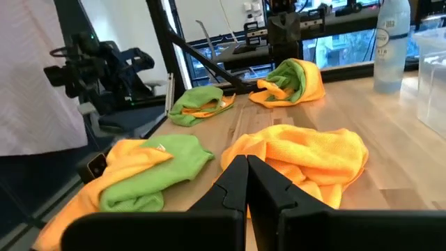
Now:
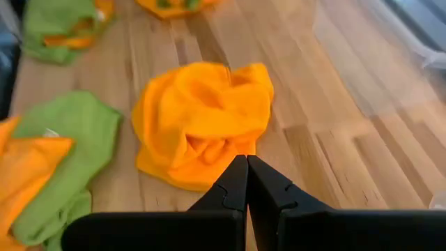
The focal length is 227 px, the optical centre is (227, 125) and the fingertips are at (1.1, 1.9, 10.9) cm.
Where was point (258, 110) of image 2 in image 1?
[347, 153]
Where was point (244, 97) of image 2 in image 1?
[331, 141]
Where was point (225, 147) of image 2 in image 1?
[304, 182]
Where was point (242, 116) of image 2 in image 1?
[327, 153]
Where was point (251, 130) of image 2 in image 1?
[337, 165]
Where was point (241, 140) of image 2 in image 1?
[324, 181]
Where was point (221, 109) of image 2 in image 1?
[305, 146]
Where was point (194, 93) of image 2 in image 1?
[279, 137]
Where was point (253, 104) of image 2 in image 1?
[341, 147]
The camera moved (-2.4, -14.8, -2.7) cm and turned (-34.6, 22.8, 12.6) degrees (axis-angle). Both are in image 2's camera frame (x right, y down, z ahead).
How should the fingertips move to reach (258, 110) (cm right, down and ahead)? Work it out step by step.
Match in image 1: (347, 153)
Lens distortion: small
Corrected for the turn = (347, 153) rotated by (34.6, -22.8, -12.6) degrees = (241, -8)
Parallax in y = -8 - 110 = -118 px
Pixels from centre = -8 - 125 = -133 px
Depth = (focal length * move down - pixels from centre * move ahead) / parallax = (227 * (-14.8) - (-133) * (-2.7)) / (-118) = (-3359.6 - 359.1) / (-118) = -3718.7 / (-118) = 31.5 cm
Right of the camera = (x - centre x) * depth / focal length = (258 - 227) * 31.5 / 227 = 4.3 cm
Down from the camera = (y - centre y) * depth / focal length = (110 - 125) * 31.5 / 227 = -2.1 cm
From the fingertips = (right, down, depth) - fingertips = (4.3, -2.1, 31.5) - (1.1, 1.9, 10.9) = (3.2, -4.0, 20.6) cm
Between the fingers? no
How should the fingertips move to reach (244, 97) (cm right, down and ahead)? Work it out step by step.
Match in image 1: (331, 141)
Lens distortion: small
Corrected for the turn = (331, 141) rotated by (34.6, -22.8, -12.6) degrees = (226, -20)
Parallax in y = -20 - 97 = -117 px
Pixels from centre = -20 - 125 = -145 px
Depth = (focal length * move down - pixels from centre * move ahead) / parallax = (227 * (-14.8) - (-145) * (-2.7)) / (-117) = (-3359.6 - 391.5) / (-117) = -3751.1 / (-117) = 32.1 cm
Right of the camera = (x - centre x) * depth / focal length = (244 - 227) * 32.1 / 227 = 2.4 cm
Down from the camera = (y - centre y) * depth / focal length = (97 - 125) * 32.1 / 227 = -4.0 cm
From the fingertips = (right, down, depth) - fingertips = (2.4, -4.0, 32.1) - (1.1, 1.9, 10.9) = (1.3, -5.9, 21.2) cm
Between the fingers? no
